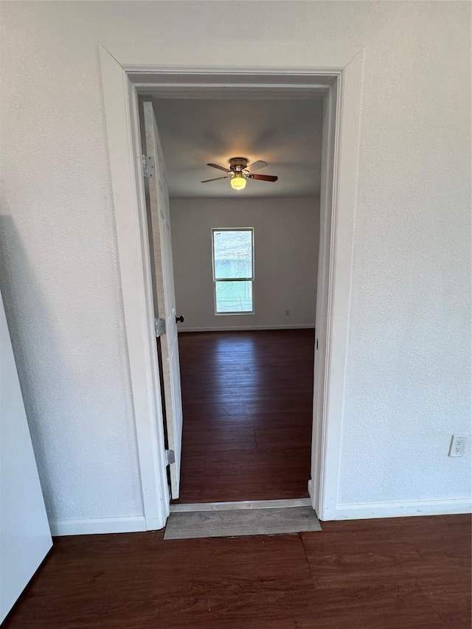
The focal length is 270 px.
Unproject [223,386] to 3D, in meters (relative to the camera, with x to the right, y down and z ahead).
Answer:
(-0.14, 0.80, 2.99)

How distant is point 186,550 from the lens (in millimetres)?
1305

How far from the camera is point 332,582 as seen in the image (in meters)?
1.18

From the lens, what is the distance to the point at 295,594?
1137mm

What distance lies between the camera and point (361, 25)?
1.00 metres

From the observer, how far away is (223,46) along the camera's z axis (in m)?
0.99

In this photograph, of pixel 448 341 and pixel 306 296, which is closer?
pixel 448 341

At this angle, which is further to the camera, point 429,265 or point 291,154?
point 291,154

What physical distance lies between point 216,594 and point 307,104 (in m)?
2.78

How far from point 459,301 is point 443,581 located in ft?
4.07

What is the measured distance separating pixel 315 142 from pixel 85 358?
2608mm

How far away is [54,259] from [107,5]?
934mm

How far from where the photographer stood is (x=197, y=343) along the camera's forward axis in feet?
15.0

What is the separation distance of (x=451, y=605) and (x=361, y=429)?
708mm

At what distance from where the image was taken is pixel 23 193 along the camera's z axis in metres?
1.07

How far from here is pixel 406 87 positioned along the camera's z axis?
3.46ft

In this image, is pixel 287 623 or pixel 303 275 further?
pixel 303 275

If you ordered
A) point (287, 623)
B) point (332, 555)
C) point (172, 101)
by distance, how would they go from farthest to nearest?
point (172, 101)
point (332, 555)
point (287, 623)

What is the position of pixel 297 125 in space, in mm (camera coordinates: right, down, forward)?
(496, -1519, 2162)

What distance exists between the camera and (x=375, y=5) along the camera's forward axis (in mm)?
986

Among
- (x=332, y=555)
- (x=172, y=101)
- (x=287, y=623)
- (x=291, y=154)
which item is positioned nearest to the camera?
(x=287, y=623)

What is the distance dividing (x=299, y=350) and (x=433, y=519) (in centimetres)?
270

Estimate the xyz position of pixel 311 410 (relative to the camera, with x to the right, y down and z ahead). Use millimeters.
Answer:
(705, 894, 2504)
